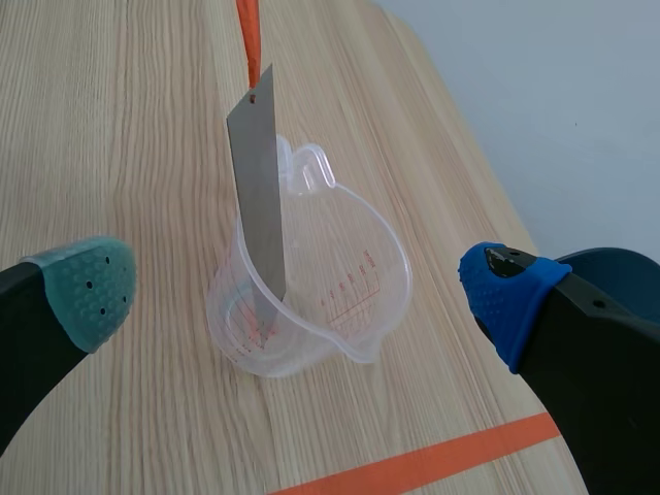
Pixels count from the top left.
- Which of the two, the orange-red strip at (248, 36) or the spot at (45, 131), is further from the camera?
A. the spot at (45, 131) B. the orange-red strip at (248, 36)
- A.
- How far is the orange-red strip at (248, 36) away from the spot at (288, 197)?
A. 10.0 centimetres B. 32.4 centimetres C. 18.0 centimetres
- A.
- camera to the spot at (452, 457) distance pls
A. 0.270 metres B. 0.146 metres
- A.
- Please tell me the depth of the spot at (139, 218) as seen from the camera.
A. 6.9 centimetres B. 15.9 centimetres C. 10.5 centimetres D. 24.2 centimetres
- D.
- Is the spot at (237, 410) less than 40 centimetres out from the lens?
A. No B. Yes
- B.
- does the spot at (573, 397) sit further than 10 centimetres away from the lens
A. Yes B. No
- B.
